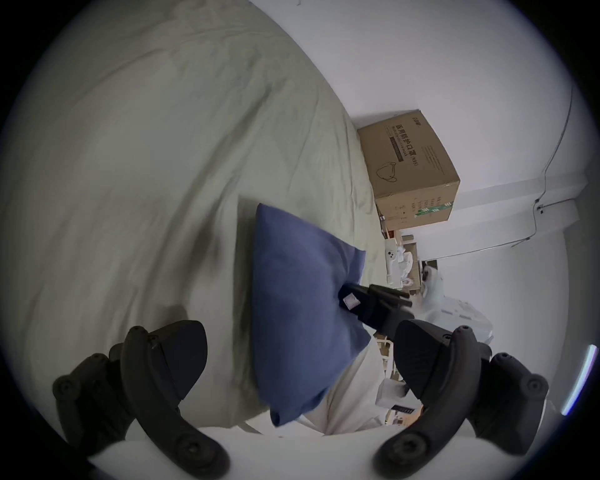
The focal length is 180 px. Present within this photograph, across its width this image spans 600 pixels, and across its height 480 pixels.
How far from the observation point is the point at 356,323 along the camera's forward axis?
23.7cm

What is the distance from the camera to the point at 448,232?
2.397 metres

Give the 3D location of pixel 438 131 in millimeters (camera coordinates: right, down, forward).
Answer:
(1054, -839, 912)

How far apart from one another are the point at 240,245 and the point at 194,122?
0.383 ft

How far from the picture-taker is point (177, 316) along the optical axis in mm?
87

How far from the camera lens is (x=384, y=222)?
3.573 ft

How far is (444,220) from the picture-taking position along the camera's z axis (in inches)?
39.49

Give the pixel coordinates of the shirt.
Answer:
[302, 308]

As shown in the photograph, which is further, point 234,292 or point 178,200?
point 234,292

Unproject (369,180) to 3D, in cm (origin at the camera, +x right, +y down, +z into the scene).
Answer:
(36.4, -32.0, 86.1)

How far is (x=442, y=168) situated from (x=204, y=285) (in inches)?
42.14

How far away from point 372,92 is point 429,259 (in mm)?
3014

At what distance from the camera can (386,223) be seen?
113.5 centimetres

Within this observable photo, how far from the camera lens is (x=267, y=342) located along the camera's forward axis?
0.132m

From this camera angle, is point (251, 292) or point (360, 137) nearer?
point (251, 292)

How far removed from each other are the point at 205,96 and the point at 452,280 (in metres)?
4.032

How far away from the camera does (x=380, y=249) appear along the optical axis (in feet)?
2.359

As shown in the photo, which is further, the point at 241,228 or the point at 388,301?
the point at 388,301
